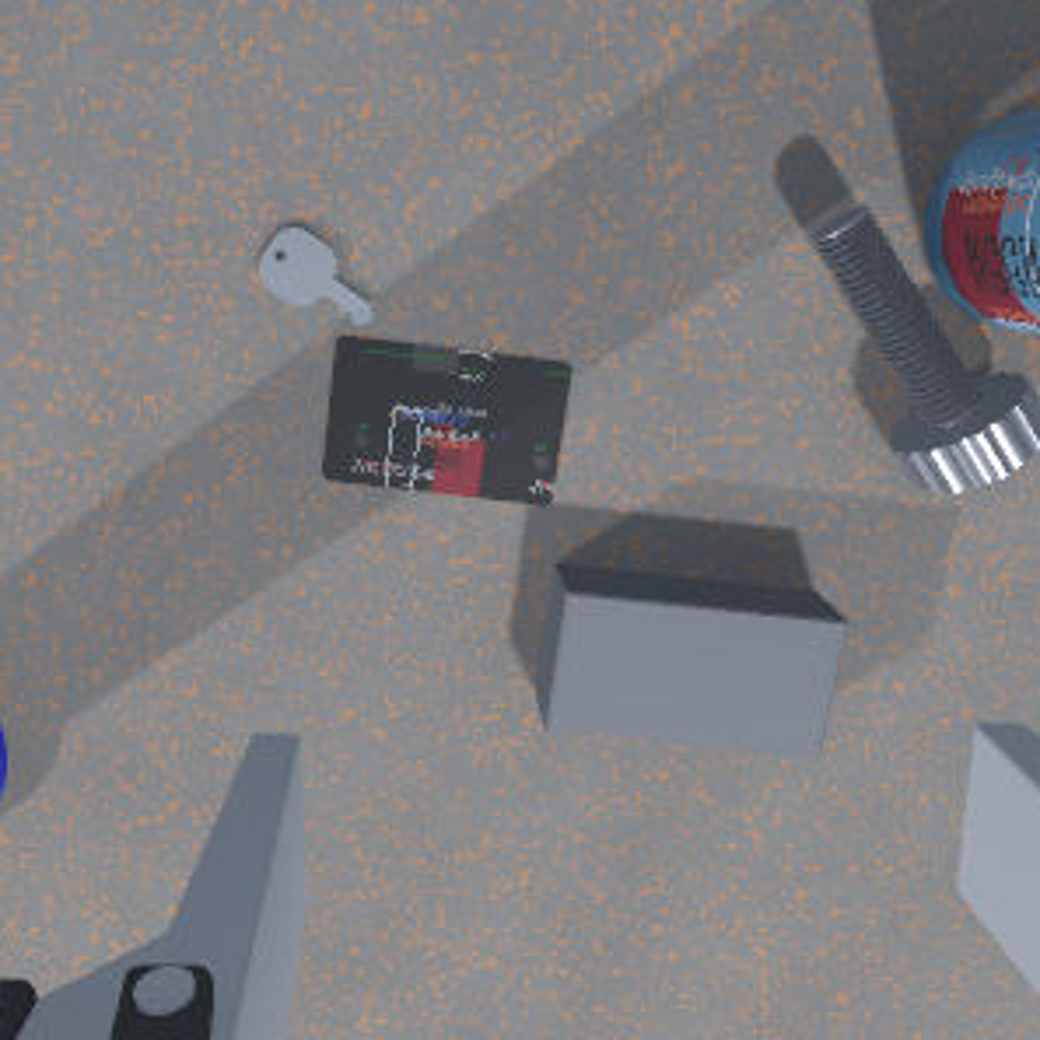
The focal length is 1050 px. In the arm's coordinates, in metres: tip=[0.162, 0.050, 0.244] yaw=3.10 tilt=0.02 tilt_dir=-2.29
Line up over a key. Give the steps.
Key: pixel (309, 274)
Spot straight below the gripper: (482, 419)
Offset right in the image ≈ -0.061 m
Offset up in the image ≈ 0.052 m
Image right, in the arm's axes = (cos(yaw), sin(yaw)) = (cos(3.10), sin(3.10)) = (-0.999, 0.042)
Image up, in the arm's axes = (-sin(yaw), cos(yaw)) = (-0.042, -0.999)
Move = offset right * image right + offset up * image up = -0.061 * (-0.999, 0.042) + 0.052 * (-0.042, -0.999) = (0.059, -0.055) m
Target = tip + move = (0.162, 0.050) + (0.059, -0.055) = (0.221, -0.005) m
Distance to move = sqrt(0.059^2 + (-0.055)^2) = 0.081 m
Already lined up (within 0.02 m)? 0.081 >= 0.02, so no
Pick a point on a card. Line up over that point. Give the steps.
Card: pixel (446, 421)
Spot straight below the gripper: (482, 419)
Offset right in the image ≈ -0.014 m
Offset up in the image ≈ -0.002 m
Image right, in the arm's axes = (cos(yaw), sin(yaw)) = (cos(3.10), sin(3.10)) = (-0.999, 0.042)
Image up, in the arm's axes = (-sin(yaw), cos(yaw)) = (-0.042, -0.999)
Move = offset right * image right + offset up * image up = -0.014 * (-0.999, 0.042) + (-0.002) * (-0.042, -0.999) = (0.014, 0.001) m
Target = tip + move = (0.162, 0.050) + (0.014, 0.001) = (0.176, 0.051) m
Distance to move = sqrt(0.014^2 + 0.001^2) = 0.014 m
Already lined up (within 0.02 m)? 0.014 < 0.02, so yes
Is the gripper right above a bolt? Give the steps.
Bolt: pixel (954, 411)
Spot straight below the gripper: (482, 419)
Offset right in the image ≈ 0.156 m
Offset up in the image ≈ 0.005 m
Image right, in the arm's axes = (cos(yaw), sin(yaw)) = (cos(3.10), sin(3.10)) = (-0.999, 0.042)
Image up, in the arm's axes = (-sin(yaw), cos(yaw)) = (-0.042, -0.999)
Move = offset right * image right + offset up * image up = 0.156 * (-0.999, 0.042) + 0.005 * (-0.042, -0.999) = (-0.156, 0.002) m
Target = tip + move = (0.162, 0.050) + (-0.156, 0.002) = (0.006, 0.052) m
Distance to move = sqrt((-0.156)^2 + 0.002^2) = 0.156 m
Lined up (within 0.02 m)? 0.156 >= 0.02, so no
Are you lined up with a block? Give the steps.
Block: pixel (688, 660)
Spot straight below the gripper: (482, 419)
Offset right in the image ≈ 0.069 m
Offset up in the image ≈ -0.082 m
Image right, in the arm's axes = (cos(yaw), sin(yaw)) = (cos(3.10), sin(3.10)) = (-0.999, 0.042)
Image up, in the arm's axes = (-sin(yaw), cos(yaw)) = (-0.042, -0.999)
Move = offset right * image right + offset up * image up = 0.069 * (-0.999, 0.042) + (-0.082) * (-0.042, -0.999) = (-0.065, 0.085) m
Target = tip + move = (0.162, 0.050) + (-0.065, 0.085) = (0.097, 0.135) m
Distance to move = sqrt((-0.065)^2 + 0.085^2) = 0.107 m
Lined up (within 0.02 m)? 0.107 >= 0.02, so no
